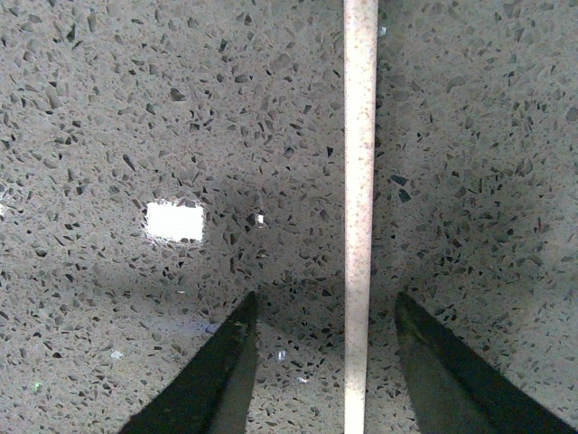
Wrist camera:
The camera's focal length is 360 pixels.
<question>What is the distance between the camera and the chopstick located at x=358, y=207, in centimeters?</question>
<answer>~8.9 centimeters</answer>
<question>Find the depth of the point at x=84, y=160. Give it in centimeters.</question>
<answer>~9.3 centimeters</answer>
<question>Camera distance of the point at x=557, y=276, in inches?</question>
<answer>~3.8 inches</answer>
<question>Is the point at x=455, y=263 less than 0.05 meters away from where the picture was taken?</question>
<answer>no</answer>
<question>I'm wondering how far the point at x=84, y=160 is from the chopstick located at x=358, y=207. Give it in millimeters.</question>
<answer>~72 millimeters</answer>
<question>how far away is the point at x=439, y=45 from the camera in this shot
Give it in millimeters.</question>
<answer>~83 millimeters</answer>
